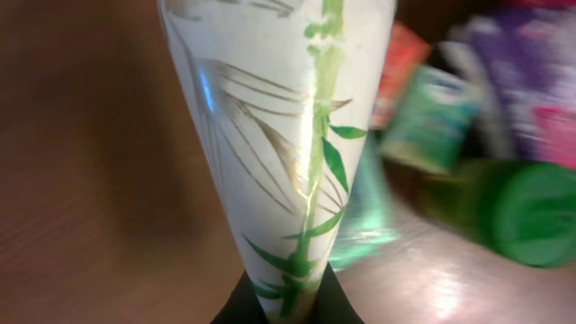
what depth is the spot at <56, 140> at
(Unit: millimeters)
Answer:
216
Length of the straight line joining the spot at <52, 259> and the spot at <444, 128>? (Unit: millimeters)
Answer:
314
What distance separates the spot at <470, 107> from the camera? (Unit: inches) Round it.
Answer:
9
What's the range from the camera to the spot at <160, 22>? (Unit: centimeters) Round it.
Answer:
22
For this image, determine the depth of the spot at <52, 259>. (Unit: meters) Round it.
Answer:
0.22
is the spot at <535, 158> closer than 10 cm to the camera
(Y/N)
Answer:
N.
